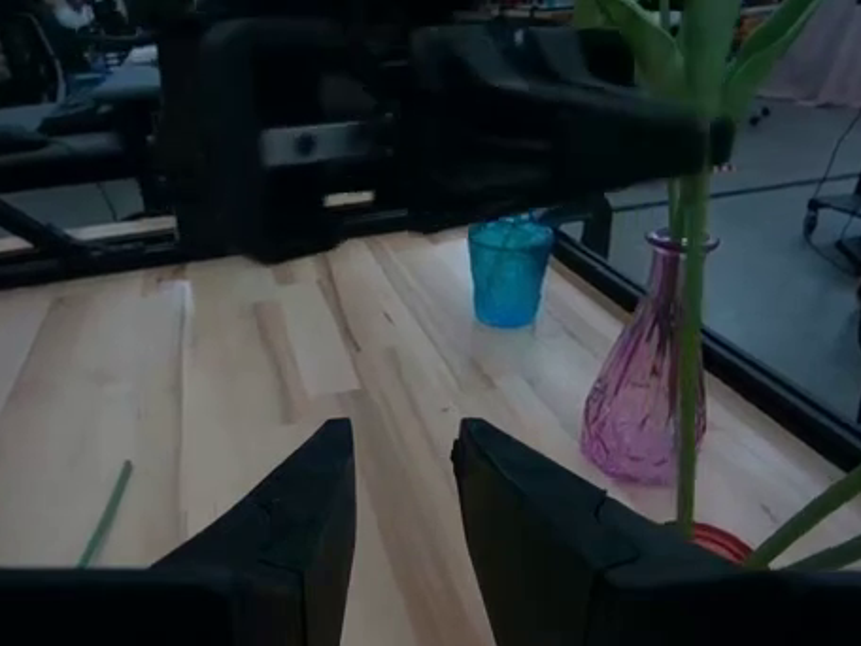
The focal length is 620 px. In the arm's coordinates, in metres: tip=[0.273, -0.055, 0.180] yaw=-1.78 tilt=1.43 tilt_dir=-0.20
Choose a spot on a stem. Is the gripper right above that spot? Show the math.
Stem: pixel (693, 186)
Where the gripper would land: below the image
Gap right in the image ~ 0.081 m
Gap up in the image ~ 0.072 m
Image right, in the arm's axes = (cos(yaw), sin(yaw)) = (cos(-1.78), sin(-1.78)) = (-0.208, -0.978)
Image up, in the arm's axes = (-sin(yaw), cos(yaw)) = (0.978, -0.208)
Move = gap right * image right + gap up * image up = 0.081 * (-0.208, -0.978) + 0.072 * (0.978, -0.208) = (0.054, -0.094) m
Target = tip + move = (0.273, -0.055) + (0.054, -0.094) = (0.327, -0.149) m
Distance to move = sqrt(0.054**2 + (-0.094)**2) = 0.108 m
Lined up (within 0.02 m)? 0.108 >= 0.02, so no
